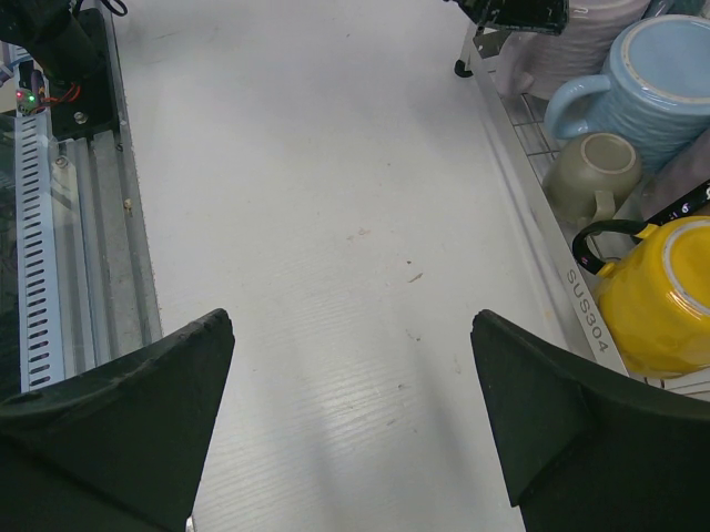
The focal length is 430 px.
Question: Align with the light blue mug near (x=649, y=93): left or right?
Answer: Right.

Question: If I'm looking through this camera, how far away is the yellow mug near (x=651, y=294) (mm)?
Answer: Around 255 millimeters.

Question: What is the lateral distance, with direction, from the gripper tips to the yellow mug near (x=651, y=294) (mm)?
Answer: 177 millimeters to the right.

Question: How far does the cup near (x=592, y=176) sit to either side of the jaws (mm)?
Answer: 178 millimeters to the right.

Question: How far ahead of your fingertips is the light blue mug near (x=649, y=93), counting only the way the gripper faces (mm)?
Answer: Around 213 millimeters.

